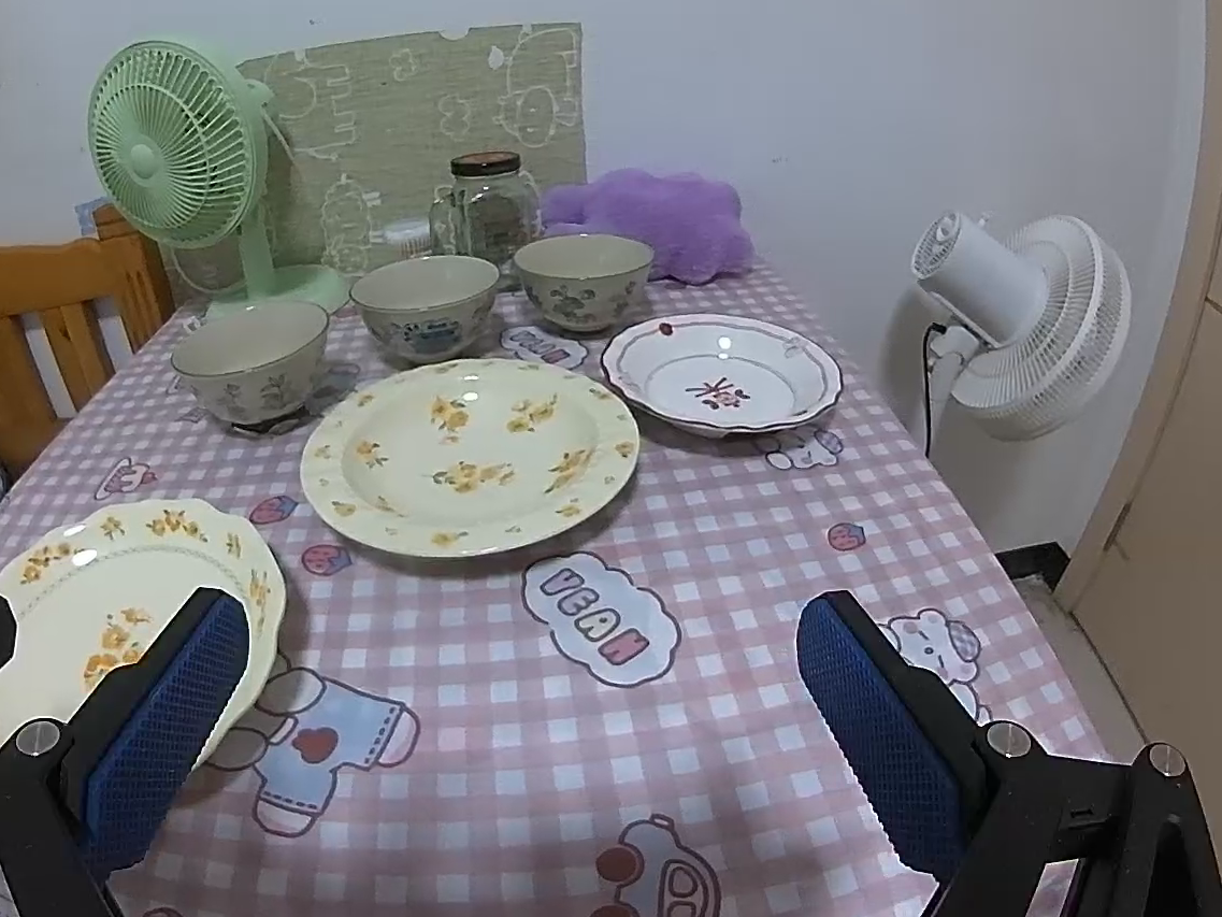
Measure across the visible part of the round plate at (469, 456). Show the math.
Physical size ≈ 20.2 cm
Opposite edges: (305, 494), (635, 423)
Size in pixels = sqrt((635 - 305)^2 + (494 - 423)^2) = 338 px
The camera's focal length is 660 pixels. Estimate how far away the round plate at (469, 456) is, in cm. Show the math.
Depth = focal length * physical size / size in pixels = 660 * 20.2 / 338 = 39.4 cm
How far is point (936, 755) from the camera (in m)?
0.063
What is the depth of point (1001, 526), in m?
1.035
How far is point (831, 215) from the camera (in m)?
0.748
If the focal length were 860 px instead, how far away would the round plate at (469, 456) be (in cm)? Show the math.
Depth = focal length * physical size / size in pixels = 860 * 20.2 / 338 = 51.4 cm
